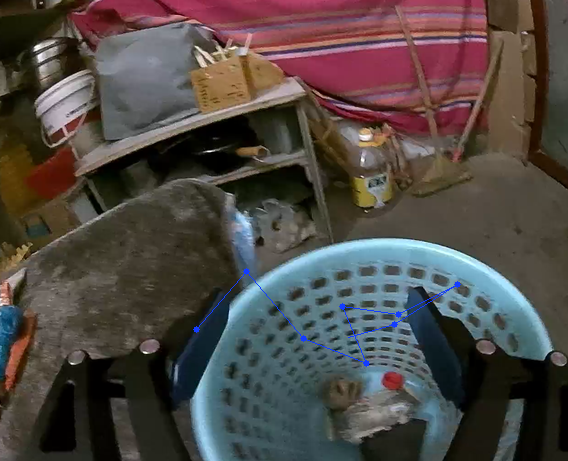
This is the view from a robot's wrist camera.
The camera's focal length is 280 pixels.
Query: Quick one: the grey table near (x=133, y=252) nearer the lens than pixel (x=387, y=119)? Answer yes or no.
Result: Yes
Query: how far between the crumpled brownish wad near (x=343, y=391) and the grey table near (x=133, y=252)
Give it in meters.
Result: 0.333
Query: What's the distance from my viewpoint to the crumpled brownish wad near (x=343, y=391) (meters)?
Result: 0.319
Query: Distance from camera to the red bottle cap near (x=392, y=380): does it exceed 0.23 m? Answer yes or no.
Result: Yes
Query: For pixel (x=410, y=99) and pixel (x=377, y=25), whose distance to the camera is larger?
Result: pixel (x=410, y=99)
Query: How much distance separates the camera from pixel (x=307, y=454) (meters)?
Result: 0.262
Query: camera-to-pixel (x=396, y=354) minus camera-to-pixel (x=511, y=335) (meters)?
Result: 0.161
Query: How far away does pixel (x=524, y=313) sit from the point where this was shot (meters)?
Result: 0.143
